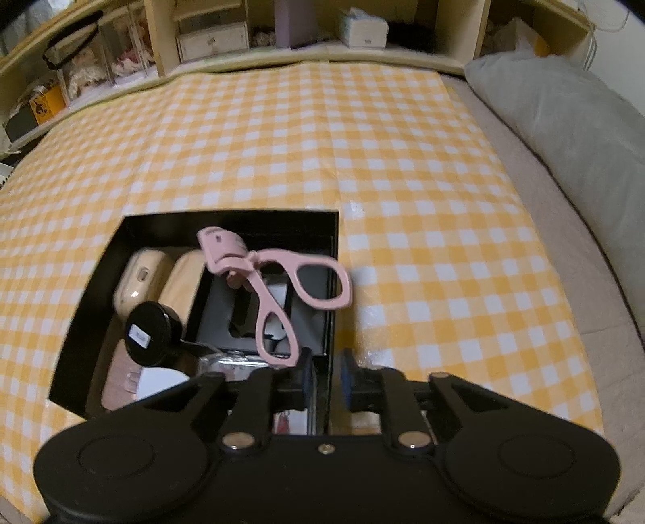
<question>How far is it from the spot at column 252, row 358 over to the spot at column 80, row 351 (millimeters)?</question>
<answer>Roughly 143 mm in a straight line.</answer>
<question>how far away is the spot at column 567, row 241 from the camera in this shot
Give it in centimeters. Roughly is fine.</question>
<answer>I'd say 29 cm.</answer>
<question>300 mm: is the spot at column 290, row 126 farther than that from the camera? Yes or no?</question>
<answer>yes</answer>
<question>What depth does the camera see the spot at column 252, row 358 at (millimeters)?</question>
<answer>Estimated at 175 mm.</answer>
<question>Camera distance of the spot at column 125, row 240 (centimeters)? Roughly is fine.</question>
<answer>23 cm from the camera.</answer>
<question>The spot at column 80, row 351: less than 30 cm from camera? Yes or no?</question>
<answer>yes</answer>
